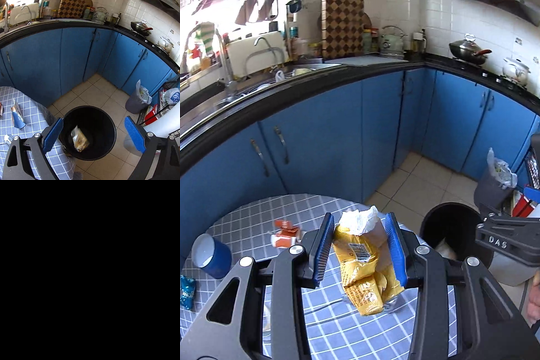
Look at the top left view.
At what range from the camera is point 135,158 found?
1.992ft

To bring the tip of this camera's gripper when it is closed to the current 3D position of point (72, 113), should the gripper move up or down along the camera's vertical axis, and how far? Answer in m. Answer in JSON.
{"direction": "down", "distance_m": 0.051}

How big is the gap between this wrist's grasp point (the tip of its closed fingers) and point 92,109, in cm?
22.5

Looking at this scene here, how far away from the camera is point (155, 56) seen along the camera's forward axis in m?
0.667

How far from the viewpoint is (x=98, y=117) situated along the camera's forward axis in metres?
0.375

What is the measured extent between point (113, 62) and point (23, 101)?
1.072 meters

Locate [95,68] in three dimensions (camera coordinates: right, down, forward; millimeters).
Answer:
(75, -304, 1170)

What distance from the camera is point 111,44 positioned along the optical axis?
92.7 cm

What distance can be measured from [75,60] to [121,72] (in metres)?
0.643

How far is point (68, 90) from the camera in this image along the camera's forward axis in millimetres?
940

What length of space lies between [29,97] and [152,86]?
117.0cm

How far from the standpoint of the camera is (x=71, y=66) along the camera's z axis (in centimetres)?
72.5

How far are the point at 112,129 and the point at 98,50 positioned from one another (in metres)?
0.840

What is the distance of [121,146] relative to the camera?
0.700m

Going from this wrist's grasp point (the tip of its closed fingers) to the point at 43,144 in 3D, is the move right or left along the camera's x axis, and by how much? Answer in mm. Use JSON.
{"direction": "left", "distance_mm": 50}

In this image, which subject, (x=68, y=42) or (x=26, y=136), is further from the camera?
(x=68, y=42)

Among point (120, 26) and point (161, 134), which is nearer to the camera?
point (161, 134)

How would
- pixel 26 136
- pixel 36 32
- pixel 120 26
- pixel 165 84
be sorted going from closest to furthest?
1. pixel 26 136
2. pixel 36 32
3. pixel 165 84
4. pixel 120 26

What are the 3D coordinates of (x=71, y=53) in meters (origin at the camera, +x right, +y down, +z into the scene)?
(-0.145, -0.284, 0.617)

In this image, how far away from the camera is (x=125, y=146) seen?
68.5cm

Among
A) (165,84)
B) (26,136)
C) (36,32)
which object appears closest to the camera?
(26,136)

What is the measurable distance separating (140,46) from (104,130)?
2.936 feet

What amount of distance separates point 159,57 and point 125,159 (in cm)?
115.5

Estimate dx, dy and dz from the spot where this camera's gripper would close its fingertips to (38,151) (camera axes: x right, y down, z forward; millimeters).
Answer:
(-48, 4, -83)

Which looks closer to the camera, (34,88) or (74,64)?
(34,88)

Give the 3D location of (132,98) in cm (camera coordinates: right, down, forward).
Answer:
(50.7, 9.3, 92.3)

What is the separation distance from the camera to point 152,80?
832 millimetres
